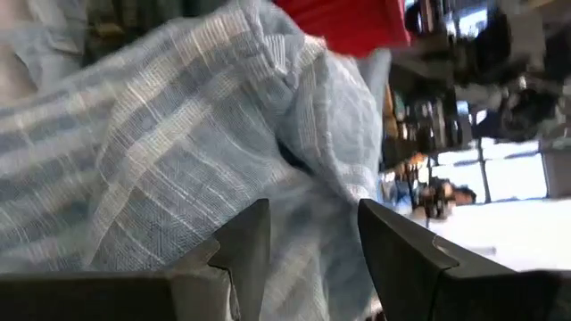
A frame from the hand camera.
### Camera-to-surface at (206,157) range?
I'd estimate 9.7 cm.

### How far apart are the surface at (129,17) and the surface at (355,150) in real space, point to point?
About 14.1 cm.

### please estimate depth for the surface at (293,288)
10.8 cm, roughly.

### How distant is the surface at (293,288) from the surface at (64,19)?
19.7 cm or so.

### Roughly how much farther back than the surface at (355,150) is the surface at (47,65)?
About 4.3 cm.

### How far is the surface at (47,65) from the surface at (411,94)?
approx 30.6 cm

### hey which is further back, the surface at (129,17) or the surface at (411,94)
I think the surface at (411,94).

